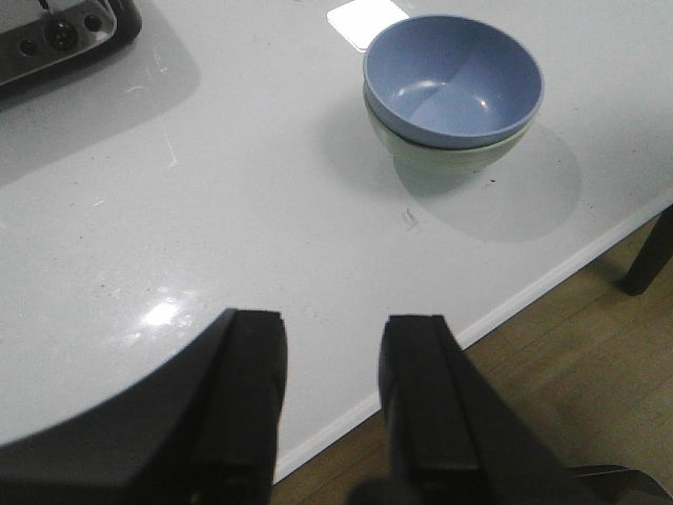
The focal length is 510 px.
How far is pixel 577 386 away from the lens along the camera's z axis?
1.05 meters

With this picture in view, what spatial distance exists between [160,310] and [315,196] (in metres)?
0.15

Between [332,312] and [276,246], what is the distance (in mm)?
71

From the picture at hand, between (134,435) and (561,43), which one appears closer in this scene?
(134,435)

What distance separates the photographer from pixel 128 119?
476 millimetres

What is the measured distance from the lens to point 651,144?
427mm

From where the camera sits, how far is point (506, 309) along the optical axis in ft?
1.17

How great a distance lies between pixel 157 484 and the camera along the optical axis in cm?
6.6

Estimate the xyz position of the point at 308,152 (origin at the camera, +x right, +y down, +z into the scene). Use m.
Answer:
(-0.025, -0.066, 0.442)

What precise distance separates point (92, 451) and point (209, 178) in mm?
381

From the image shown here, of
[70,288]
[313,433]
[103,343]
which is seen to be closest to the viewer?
[313,433]

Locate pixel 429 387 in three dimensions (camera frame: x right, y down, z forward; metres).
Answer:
(0.016, 0.028, 0.090)

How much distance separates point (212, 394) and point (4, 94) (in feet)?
1.67

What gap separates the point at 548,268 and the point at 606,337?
86.2cm

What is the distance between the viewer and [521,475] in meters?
0.07

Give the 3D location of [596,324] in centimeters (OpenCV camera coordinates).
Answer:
(55.6, 20.4, 111.4)

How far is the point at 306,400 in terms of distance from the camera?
0.33 m

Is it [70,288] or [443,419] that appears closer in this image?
[443,419]

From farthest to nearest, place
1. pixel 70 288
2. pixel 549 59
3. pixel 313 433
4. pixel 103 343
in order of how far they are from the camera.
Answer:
1. pixel 549 59
2. pixel 70 288
3. pixel 103 343
4. pixel 313 433

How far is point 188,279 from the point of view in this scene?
38.0 centimetres

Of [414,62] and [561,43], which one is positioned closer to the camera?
[414,62]

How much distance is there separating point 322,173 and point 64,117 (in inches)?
9.94

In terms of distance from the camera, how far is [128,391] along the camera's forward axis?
83 mm
